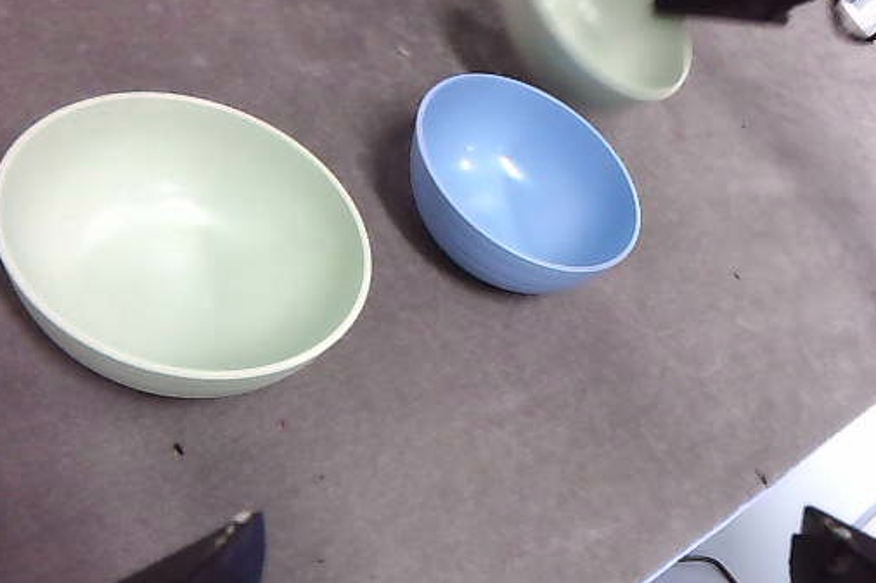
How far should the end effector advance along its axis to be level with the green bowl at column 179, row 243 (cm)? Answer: Roughly 23.9 cm
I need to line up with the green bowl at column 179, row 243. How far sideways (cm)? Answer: 15.9 cm to the left
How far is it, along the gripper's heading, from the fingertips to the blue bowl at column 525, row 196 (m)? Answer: Roughly 0.389 m
